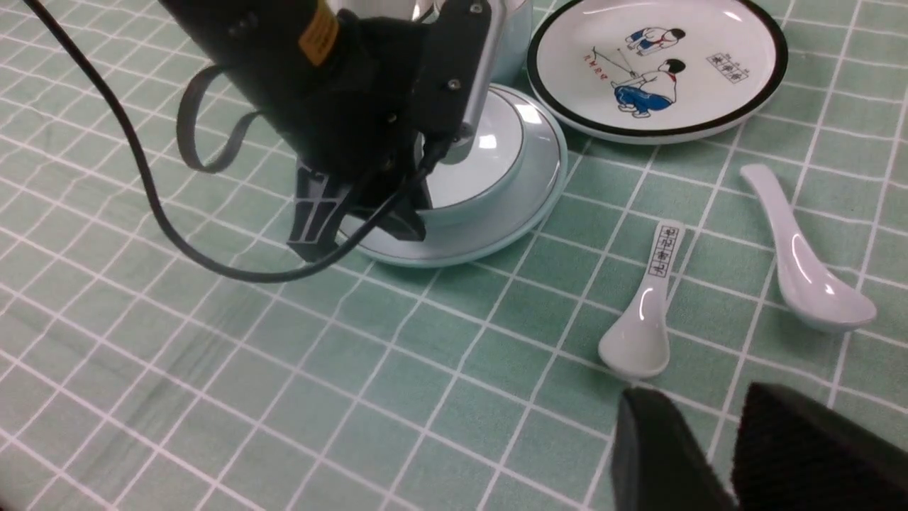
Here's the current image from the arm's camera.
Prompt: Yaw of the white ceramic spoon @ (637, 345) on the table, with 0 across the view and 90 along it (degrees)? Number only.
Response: 61

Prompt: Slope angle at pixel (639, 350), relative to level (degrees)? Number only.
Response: 23

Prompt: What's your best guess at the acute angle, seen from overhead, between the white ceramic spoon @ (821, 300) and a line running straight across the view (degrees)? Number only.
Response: 81

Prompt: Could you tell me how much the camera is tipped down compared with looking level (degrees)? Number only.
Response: 52

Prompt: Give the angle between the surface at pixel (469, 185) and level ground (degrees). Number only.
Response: 9

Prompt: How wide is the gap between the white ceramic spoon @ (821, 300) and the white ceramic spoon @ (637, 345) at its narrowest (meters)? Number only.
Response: 0.048

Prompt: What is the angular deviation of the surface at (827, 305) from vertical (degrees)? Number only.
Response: 73

